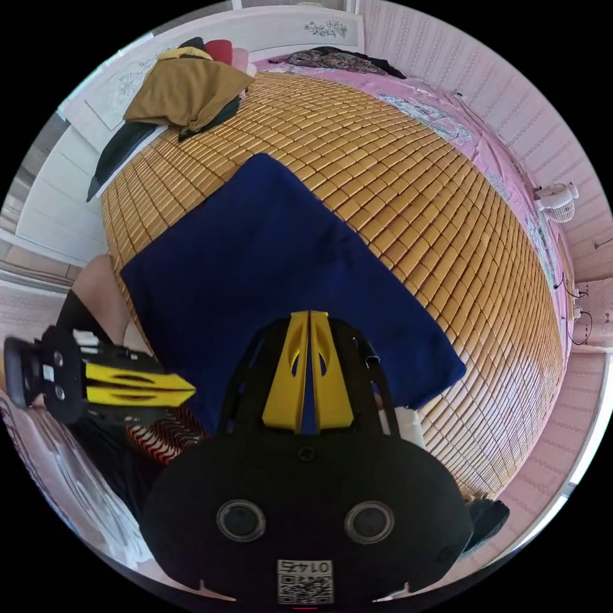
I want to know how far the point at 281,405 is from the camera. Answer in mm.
63 mm
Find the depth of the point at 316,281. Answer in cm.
22.7 cm
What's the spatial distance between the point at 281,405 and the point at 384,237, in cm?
26.7 cm
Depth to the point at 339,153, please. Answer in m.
0.260 m
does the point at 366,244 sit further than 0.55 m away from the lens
no
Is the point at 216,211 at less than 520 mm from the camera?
yes
